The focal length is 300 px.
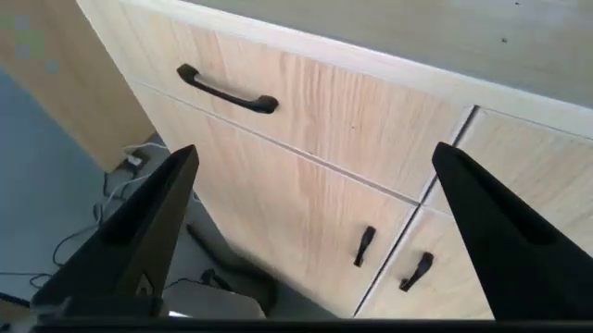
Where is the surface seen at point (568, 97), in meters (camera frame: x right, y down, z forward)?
(0.181, -0.046, 0.201)

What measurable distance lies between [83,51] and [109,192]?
569mm

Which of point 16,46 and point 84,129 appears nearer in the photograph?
point 16,46

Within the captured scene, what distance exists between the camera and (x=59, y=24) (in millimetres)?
1015

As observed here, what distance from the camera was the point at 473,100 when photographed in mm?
205

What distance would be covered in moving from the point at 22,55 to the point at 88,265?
4.282 ft

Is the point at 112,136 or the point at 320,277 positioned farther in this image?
the point at 112,136

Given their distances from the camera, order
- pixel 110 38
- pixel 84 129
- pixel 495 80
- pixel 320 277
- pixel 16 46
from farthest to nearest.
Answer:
1. pixel 84 129
2. pixel 16 46
3. pixel 320 277
4. pixel 110 38
5. pixel 495 80

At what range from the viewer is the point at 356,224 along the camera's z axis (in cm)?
44.2

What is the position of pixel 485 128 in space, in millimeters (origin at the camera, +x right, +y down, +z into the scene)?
(133, -27, 213)

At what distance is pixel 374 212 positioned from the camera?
0.388 meters

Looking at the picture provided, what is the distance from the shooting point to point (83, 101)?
4.009ft

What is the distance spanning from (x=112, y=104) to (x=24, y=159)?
1.810 ft

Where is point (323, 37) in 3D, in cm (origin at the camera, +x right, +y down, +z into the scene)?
(2.1, -10.2, 23.8)

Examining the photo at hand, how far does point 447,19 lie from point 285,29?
0.137 meters

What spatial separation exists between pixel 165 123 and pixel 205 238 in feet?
2.568

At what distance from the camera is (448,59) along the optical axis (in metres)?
0.226

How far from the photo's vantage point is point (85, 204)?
1.281 m

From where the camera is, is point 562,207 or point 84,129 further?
point 84,129

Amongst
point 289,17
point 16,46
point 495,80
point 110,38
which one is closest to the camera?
point 495,80

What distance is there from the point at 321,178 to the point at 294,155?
0.046 metres

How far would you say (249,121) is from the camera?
0.351 meters

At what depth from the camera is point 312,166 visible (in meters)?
0.368
